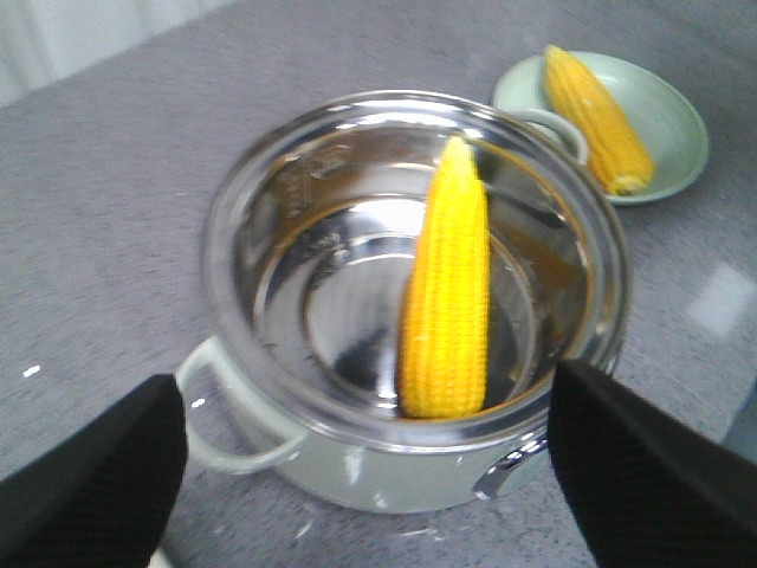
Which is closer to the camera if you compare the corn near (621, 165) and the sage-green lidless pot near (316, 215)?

The sage-green lidless pot

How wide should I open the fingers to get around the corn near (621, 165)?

0.043 m

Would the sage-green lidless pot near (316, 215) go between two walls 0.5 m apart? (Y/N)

Y

